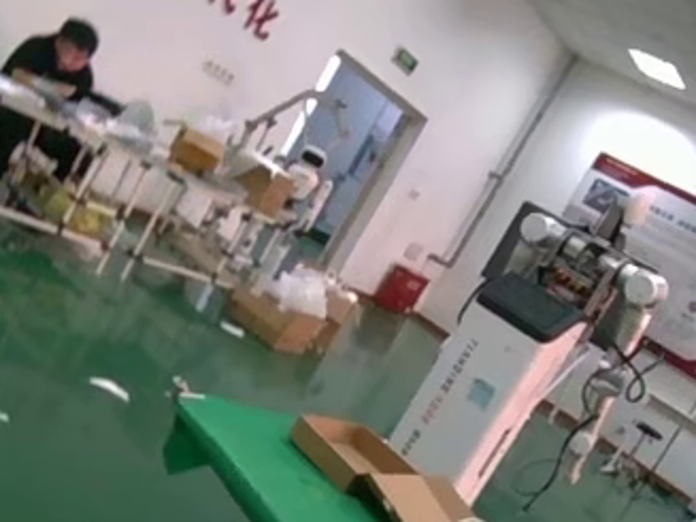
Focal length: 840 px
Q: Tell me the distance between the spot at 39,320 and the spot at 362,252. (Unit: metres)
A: 5.88
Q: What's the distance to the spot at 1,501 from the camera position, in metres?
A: 2.26
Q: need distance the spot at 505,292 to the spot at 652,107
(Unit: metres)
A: 7.85
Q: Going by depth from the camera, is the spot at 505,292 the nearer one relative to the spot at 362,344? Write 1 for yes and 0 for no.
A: 1
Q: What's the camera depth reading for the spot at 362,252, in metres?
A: 9.38
